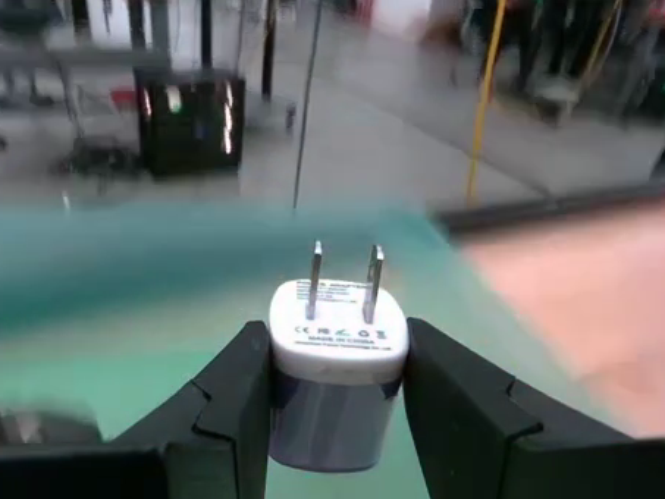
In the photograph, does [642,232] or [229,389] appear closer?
[229,389]

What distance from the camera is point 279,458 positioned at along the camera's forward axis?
102 millimetres

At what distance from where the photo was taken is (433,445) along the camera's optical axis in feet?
0.28

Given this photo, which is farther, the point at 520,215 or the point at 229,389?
the point at 520,215

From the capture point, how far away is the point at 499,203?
32.7 centimetres

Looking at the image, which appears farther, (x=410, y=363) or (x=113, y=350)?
(x=113, y=350)

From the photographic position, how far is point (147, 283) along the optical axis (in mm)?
214

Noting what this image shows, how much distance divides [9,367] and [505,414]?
0.584 ft

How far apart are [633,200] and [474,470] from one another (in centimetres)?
34.6

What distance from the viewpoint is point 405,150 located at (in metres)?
2.29

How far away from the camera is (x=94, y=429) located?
0.15 meters

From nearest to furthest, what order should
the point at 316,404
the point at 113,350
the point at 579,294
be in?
the point at 316,404
the point at 113,350
the point at 579,294

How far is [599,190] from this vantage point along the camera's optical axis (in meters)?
0.36

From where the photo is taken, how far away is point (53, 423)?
0.502ft

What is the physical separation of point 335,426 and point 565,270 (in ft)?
0.71

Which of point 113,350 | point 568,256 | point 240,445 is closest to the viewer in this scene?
point 240,445

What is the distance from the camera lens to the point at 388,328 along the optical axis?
0.10 m

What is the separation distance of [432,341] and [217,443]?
5.1 centimetres

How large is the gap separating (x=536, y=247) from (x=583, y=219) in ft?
0.19

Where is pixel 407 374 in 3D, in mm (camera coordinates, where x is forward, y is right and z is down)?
(97, 15, 25)

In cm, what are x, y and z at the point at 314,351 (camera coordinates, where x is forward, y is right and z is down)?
(9.0, -0.4, 1.9)

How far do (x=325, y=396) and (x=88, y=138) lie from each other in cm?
233.0

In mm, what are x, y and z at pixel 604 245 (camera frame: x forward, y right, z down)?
(297, 160, -2)
